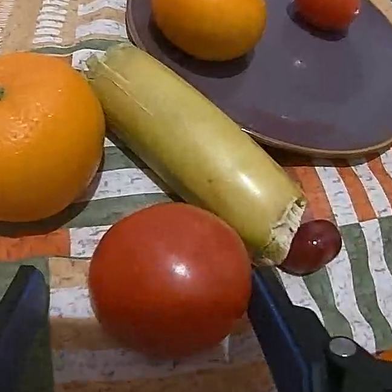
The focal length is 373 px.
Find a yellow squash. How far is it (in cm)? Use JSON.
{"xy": [194, 149], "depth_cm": 13.5}
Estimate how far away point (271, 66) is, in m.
0.200
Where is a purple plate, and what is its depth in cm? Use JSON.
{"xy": [315, 88], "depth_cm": 19.6}
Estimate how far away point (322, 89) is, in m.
0.196
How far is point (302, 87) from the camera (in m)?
0.195
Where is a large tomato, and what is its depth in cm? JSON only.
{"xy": [169, 278], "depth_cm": 9.4}
